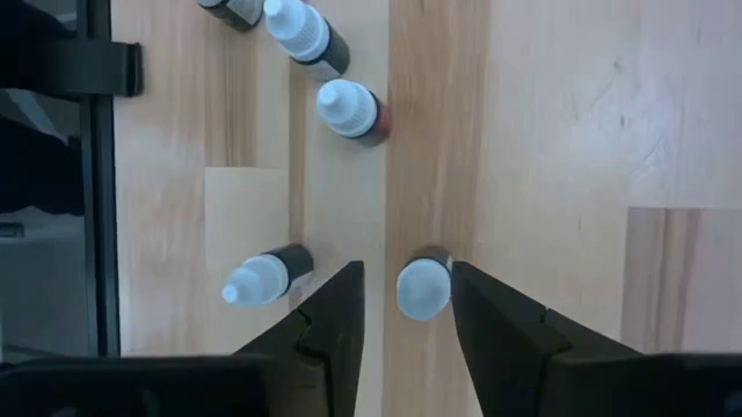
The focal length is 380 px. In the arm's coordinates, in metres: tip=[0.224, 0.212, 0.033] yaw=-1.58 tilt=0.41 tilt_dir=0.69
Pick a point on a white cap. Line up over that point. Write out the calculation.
White cap: pixel (423, 279)
Going straight down, the gripper lands at: (415, 265)
Gap right in the picture: about 0.003 m
Gap up in the picture: about -0.004 m
Picture right, in the arm's axes = (cos(yaw), sin(yaw)) = (cos(-1.58), sin(-1.58)) = (-0.009, -1.000)
Picture up, in the arm's axes = (-sin(yaw), cos(yaw)) = (1.000, -0.009)
Move = gap right * picture right + gap up * picture up = 0.003 * (-0.009, -1.000) + (-0.004) * (1.000, -0.009) = (-0.004, -0.003) m
Target = tip + move = (0.224, 0.212) + (-0.004, -0.003) = (0.220, 0.209) m
Distance to move = sqrt((-0.004)^2 + (-0.003)^2) = 0.005 m
Lined up before moving (within 0.02 m)? 0.005 < 0.02, so yes
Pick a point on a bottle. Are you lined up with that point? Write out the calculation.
Bottle: pixel (274, 271)
Going straight down, the gripper lands at: (415, 265)
Gap right in the picture: about -0.051 m
Gap up in the picture: about -0.005 m
Picture right, in the arm's axes = (cos(yaw), sin(yaw)) = (cos(-1.58), sin(-1.58)) = (-0.009, -1.000)
Picture up, in the arm's axes = (-sin(yaw), cos(yaw)) = (1.000, -0.009)
Move = gap right * picture right + gap up * picture up = -0.051 * (-0.009, -1.000) + (-0.005) * (1.000, -0.009) = (-0.005, 0.051) m
Target = tip + move = (0.224, 0.212) + (-0.005, 0.051) = (0.219, 0.263) m
Distance to move = sqrt((-0.005)^2 + 0.051^2) = 0.051 m
Lined up (within 0.02 m)? 0.051 >= 0.02, so no
